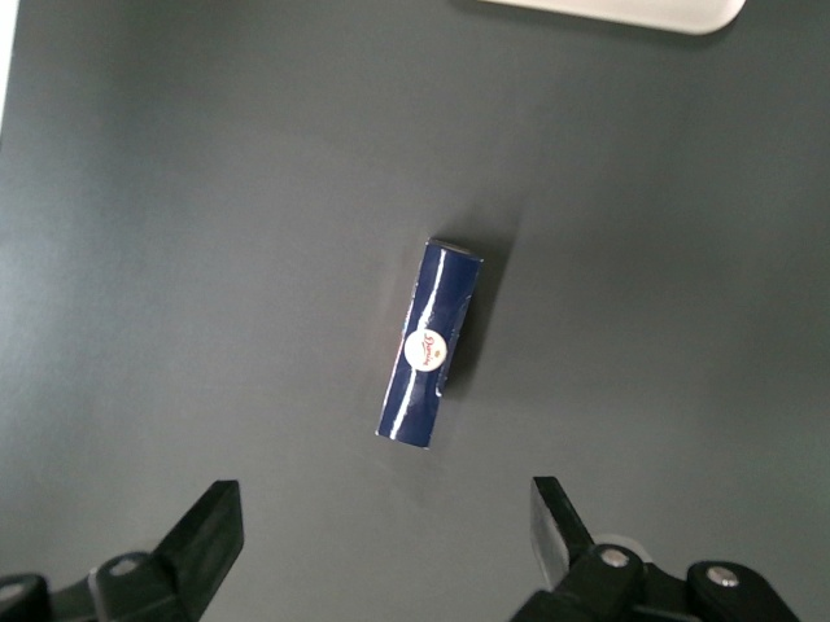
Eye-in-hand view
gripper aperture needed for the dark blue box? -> ~1.5 inches
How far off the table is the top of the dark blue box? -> ~5.0 inches
